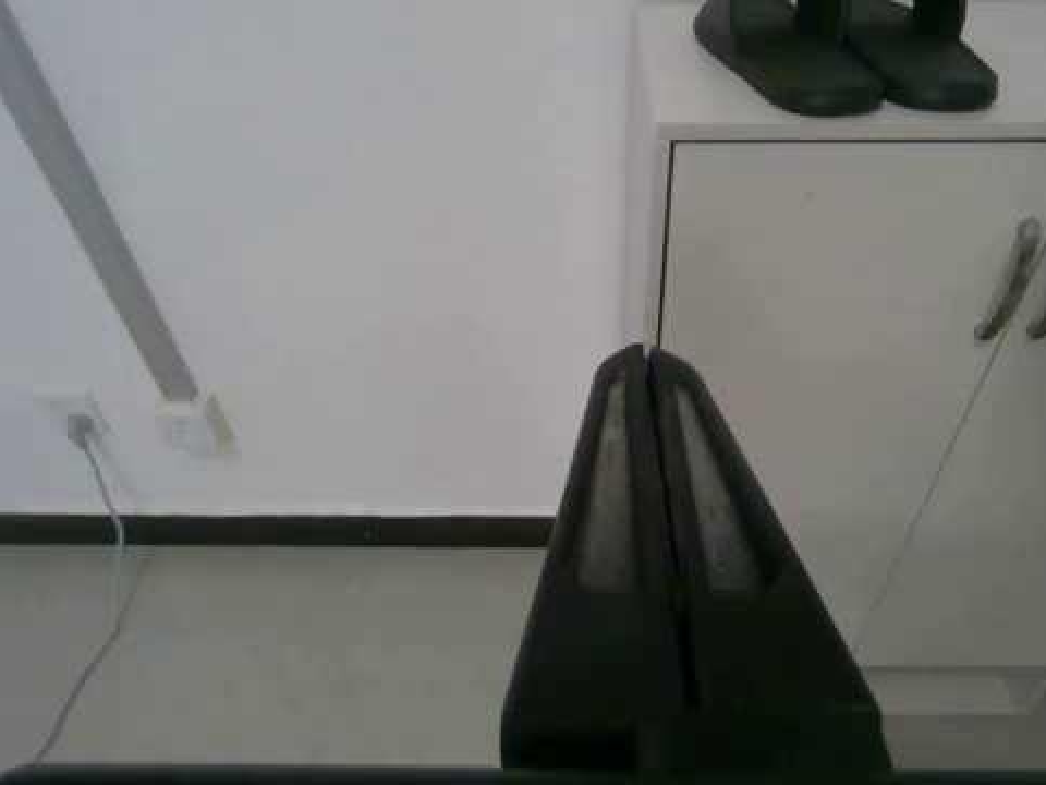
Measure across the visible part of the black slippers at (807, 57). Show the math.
Real span ≈ 16.8 cm
Opposite edges: (715, 57), (979, 57)
Span in the image = 979 − 715 = 264 px
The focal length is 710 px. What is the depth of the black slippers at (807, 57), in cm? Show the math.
Depth = focal length × real span / span in the image = 710 × 16.8 / 264 = 45.2 cm
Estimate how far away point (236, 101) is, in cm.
68.6
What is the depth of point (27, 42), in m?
0.653
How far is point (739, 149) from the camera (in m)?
0.420
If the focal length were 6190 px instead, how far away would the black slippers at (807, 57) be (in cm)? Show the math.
Depth = focal length × real span / span in the image = 6190 × 16.8 / 264 = 393.9 cm
